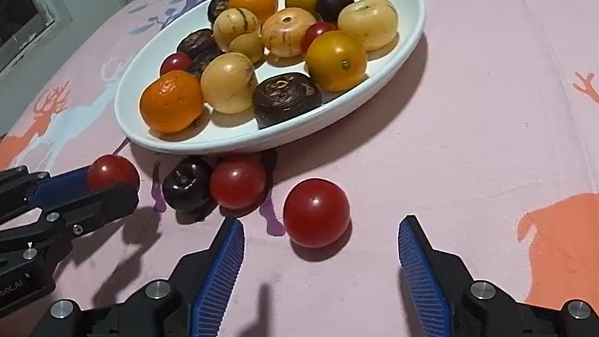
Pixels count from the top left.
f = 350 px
If the image is given a quarter turn clockwise, would the small dark round fruit near x=184, y=188 end up below or above the red tomato near x=315, y=208?
(a) above
(b) below
a
A gripper sweeps horizontally across the image from the left edge to the right edge. Which does it pass first, the small dark round fruit near x=184, y=188 or the red tomato near x=315, y=208?
(a) the red tomato
(b) the small dark round fruit
b
